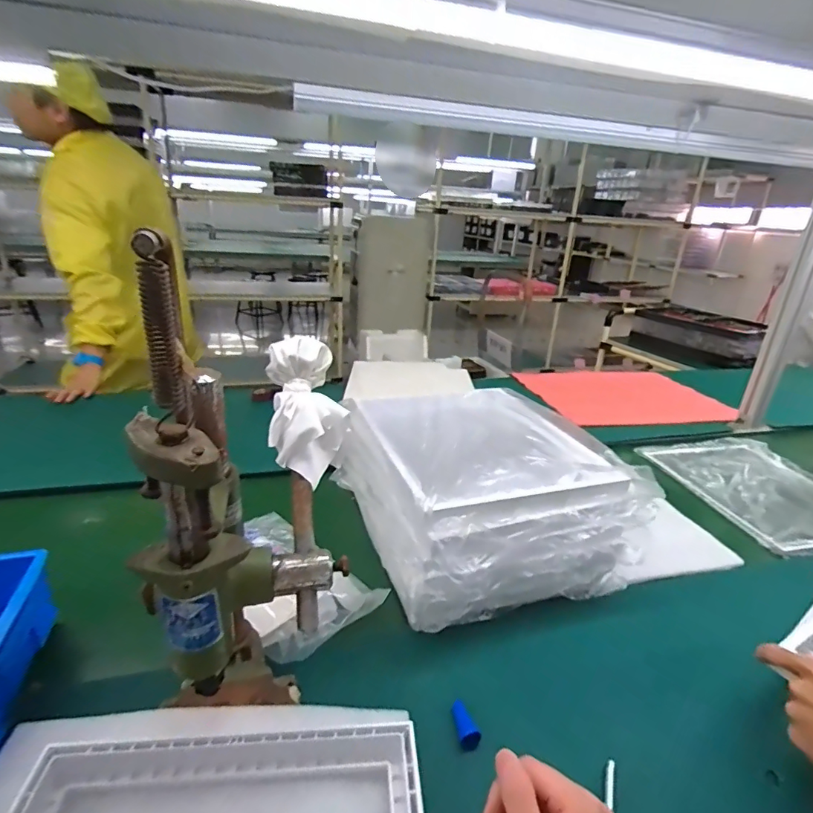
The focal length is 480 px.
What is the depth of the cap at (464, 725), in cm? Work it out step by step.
Opposite edges: (457, 699), (472, 751)
Actual span ≈ 5.0 cm
Span in pixels = sqrt((472 - 457)^2 + (751 - 699)^2) = 54 px
Distance = focal length * actual span / span in pixels = 480 * 5.0 / 54 = 44.4 cm
